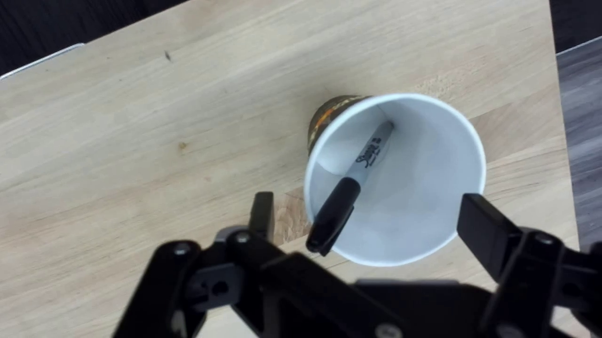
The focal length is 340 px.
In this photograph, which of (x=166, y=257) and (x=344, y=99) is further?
(x=344, y=99)

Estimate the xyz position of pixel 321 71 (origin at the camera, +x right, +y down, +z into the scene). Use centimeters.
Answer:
(1.3, -7.1, 24.9)

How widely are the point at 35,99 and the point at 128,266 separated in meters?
0.142

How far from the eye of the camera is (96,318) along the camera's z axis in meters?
0.297

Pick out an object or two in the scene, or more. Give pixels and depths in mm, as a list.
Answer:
- black cup (418, 188): 204 mm
- pen (349, 191): 174 mm

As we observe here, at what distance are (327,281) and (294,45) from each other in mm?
193

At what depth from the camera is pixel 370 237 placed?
0.190m

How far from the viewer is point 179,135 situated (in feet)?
0.833

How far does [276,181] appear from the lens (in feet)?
0.894

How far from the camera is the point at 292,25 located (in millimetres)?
237

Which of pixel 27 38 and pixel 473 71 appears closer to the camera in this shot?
pixel 473 71

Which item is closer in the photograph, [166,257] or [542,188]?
[166,257]

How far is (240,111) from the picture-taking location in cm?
25.2

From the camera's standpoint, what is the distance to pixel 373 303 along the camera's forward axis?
7.7cm

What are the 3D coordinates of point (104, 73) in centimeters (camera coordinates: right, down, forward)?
(-13.5, -6.6, 23.5)

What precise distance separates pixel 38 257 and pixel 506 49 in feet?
1.292

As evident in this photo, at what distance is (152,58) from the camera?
0.235 meters

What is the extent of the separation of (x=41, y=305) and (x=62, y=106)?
6.77 inches
